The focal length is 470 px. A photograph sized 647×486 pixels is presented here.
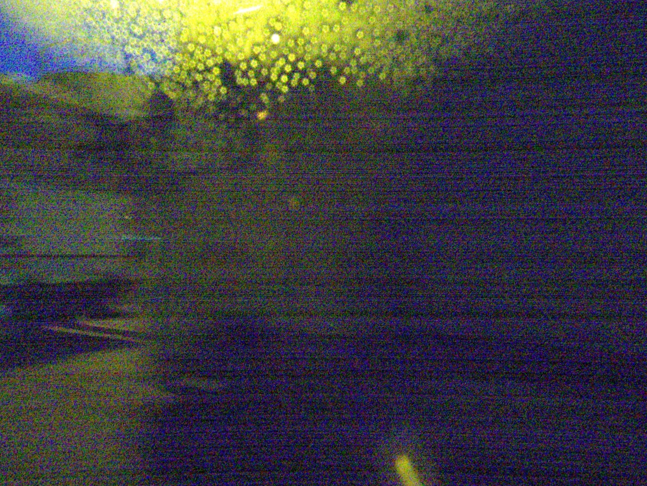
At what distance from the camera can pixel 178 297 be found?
168 inches

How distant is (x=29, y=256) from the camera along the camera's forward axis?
6599mm

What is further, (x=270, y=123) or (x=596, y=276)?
(x=270, y=123)

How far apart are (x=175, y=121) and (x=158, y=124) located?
468mm

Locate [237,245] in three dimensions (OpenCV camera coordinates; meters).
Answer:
(-0.72, 0.02, 3.91)

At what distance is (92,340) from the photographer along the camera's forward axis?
7.98 m

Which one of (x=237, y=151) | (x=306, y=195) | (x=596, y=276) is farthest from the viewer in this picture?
(x=237, y=151)

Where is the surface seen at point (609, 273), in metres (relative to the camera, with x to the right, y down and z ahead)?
(1.44, 0.15, 2.39)

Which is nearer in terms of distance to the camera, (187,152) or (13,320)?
(187,152)

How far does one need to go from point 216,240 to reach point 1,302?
14.3 ft

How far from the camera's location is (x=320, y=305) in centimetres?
354

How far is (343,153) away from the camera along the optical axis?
3358 mm

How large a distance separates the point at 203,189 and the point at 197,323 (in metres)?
1.14

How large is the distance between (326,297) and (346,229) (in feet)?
1.66

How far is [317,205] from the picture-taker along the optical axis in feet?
11.5

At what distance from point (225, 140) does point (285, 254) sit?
1139 millimetres

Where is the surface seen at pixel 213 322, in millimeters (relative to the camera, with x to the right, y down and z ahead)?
(-963, 666, 4070)

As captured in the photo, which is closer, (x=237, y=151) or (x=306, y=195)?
(x=306, y=195)

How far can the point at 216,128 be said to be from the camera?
13.6ft

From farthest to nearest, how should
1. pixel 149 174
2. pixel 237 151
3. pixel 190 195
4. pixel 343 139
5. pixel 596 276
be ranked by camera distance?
pixel 149 174 → pixel 190 195 → pixel 237 151 → pixel 343 139 → pixel 596 276

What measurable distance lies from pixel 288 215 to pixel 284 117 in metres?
0.75

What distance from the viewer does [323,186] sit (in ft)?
11.4

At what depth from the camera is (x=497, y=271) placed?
2.74 metres
